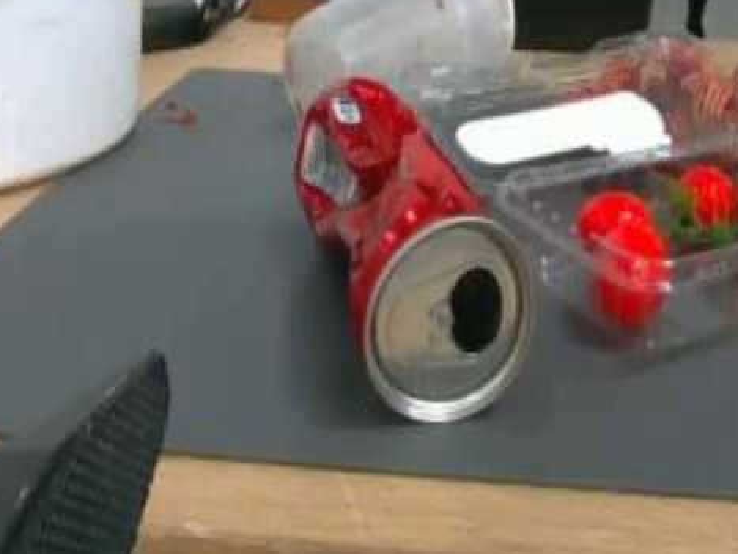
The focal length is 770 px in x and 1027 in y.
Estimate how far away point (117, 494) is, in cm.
10.0
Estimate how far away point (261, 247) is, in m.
0.338
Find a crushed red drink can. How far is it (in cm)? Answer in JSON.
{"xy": [441, 284], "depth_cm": 22.8}
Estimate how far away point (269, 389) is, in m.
0.252
